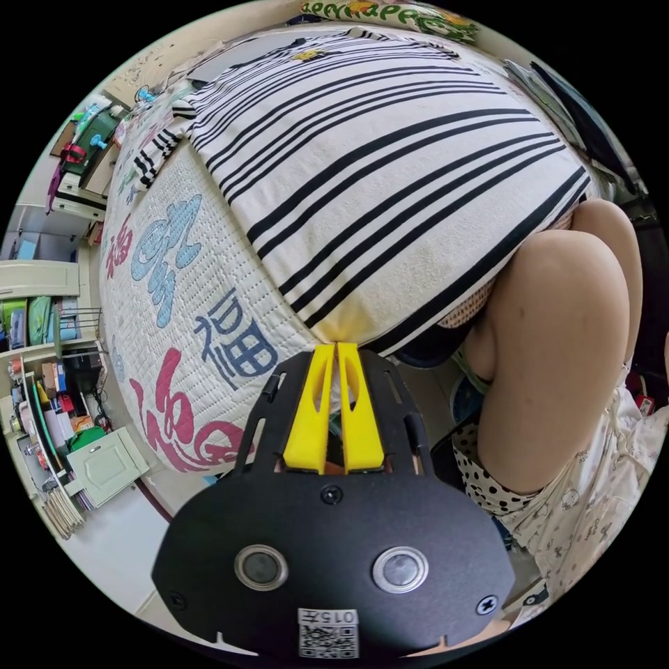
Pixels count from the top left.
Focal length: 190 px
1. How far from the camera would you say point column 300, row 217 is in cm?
about 15.4 centimetres
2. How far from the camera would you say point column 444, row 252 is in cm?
about 13.8 centimetres
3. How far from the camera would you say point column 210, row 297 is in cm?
about 18.4 centimetres
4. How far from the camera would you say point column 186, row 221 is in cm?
about 18.2 centimetres
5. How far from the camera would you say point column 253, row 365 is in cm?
about 18.6 centimetres
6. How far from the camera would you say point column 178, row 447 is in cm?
about 19.7 centimetres
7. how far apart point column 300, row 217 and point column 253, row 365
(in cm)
about 14.9 centimetres
